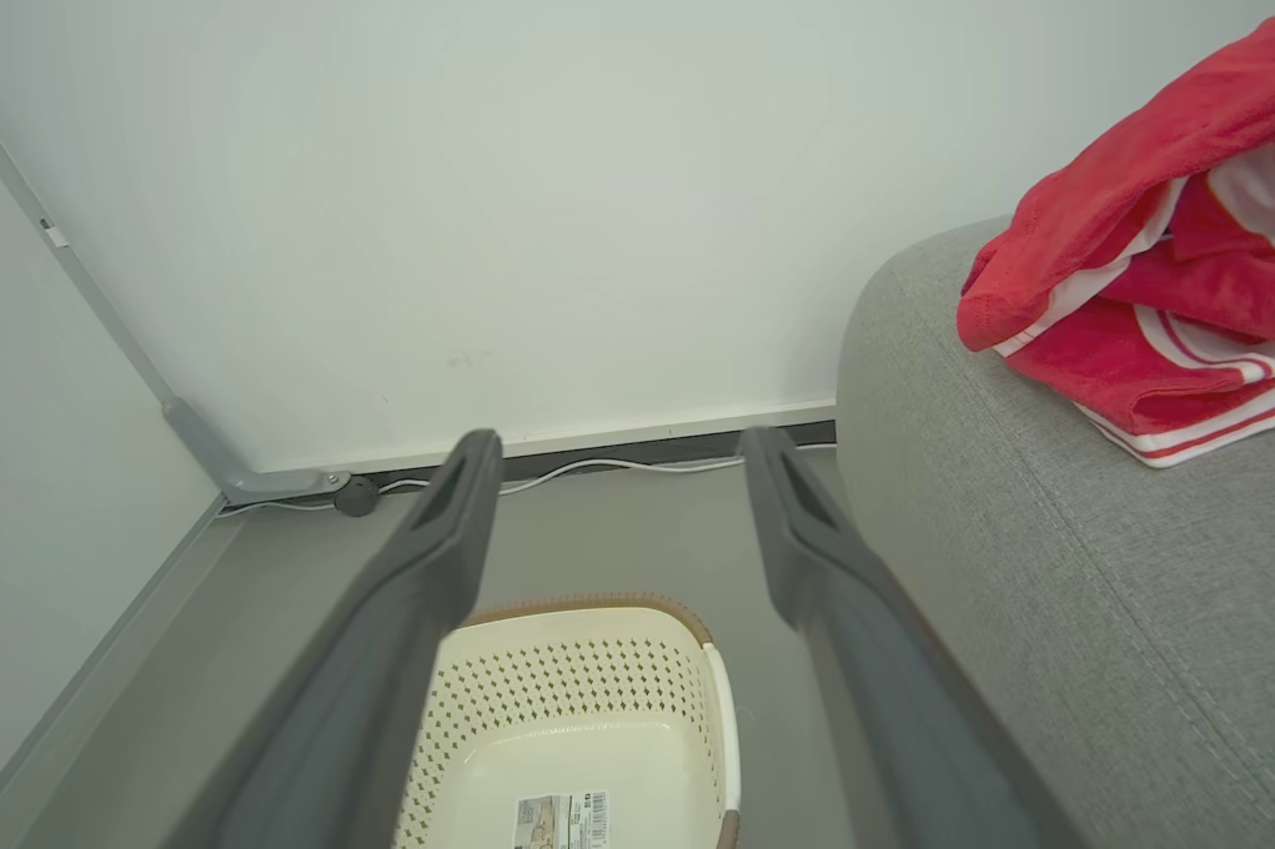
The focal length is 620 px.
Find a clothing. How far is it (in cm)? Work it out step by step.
Location: (1163, 262)
Opposite edges: (1177, 79), (1177, 461)
Apparent size = 461 - 79 = 382 px
True size ≈ 14.8 cm
Distance = focal length * true size / apparent size = 620 * 14.8 / 382 = 24.0 cm
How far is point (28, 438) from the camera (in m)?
0.60
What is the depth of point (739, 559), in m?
0.63
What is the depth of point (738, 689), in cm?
52.2
